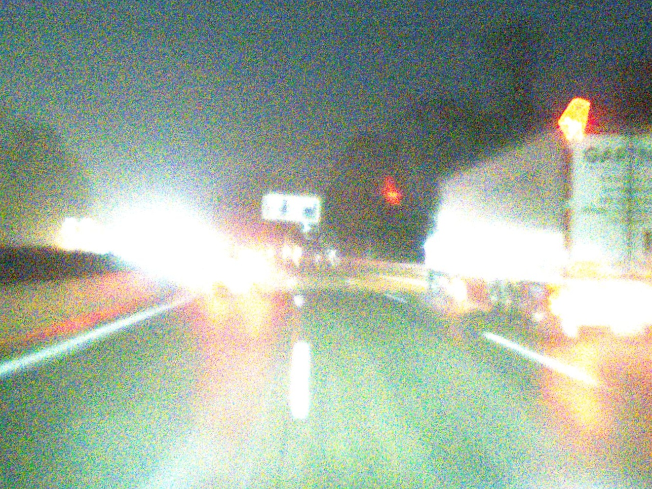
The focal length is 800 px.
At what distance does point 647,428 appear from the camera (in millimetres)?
7328

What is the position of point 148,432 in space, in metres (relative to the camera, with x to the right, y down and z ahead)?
(-1.55, 1.57, 7.00)

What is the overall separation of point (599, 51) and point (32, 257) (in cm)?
1424

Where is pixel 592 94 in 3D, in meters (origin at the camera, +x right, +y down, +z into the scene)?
(4.68, -2.51, 13.88)

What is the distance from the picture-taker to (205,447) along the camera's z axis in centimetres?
645

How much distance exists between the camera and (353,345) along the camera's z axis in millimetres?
13805

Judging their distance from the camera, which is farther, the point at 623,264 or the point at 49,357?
the point at 623,264

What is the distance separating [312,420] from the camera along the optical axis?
7.60 metres

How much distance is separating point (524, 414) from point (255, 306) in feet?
68.0

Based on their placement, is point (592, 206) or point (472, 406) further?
point (592, 206)

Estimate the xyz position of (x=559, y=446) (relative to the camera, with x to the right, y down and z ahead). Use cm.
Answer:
(194, 160, 655)

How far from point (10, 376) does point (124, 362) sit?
162 cm

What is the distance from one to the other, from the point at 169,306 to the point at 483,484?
19910mm

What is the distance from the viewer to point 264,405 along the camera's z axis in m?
8.22

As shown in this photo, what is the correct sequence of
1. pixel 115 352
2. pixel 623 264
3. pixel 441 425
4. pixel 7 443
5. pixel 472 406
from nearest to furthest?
pixel 7 443, pixel 441 425, pixel 472 406, pixel 115 352, pixel 623 264

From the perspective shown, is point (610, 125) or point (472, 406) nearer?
point (472, 406)

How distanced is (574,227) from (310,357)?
5.36 metres

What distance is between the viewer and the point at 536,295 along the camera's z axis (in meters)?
14.2

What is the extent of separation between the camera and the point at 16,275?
1703 centimetres

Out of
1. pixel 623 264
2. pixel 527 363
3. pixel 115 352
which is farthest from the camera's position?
pixel 623 264

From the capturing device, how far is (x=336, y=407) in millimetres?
8102

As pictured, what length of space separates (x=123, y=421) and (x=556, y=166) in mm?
10872

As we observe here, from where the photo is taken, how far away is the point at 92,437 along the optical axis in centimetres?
672
